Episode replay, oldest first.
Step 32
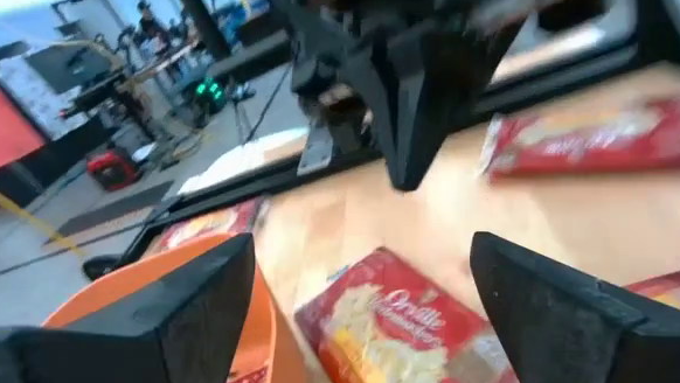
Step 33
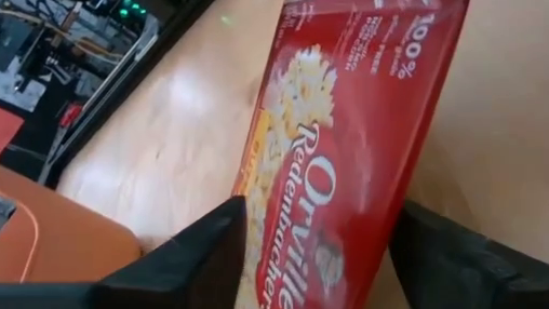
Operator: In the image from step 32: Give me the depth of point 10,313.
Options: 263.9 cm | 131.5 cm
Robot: 263.9 cm
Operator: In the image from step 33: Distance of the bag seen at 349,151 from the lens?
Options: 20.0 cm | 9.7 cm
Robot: 9.7 cm
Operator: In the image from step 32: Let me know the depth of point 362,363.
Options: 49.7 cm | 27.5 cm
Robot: 27.5 cm
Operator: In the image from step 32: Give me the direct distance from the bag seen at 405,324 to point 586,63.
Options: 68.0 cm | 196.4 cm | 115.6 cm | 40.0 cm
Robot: 40.0 cm
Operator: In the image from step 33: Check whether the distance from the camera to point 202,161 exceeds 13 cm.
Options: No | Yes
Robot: Yes
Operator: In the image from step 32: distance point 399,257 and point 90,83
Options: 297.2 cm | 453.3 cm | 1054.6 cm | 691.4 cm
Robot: 453.3 cm
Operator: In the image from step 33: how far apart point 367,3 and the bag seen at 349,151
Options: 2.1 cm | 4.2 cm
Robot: 4.2 cm
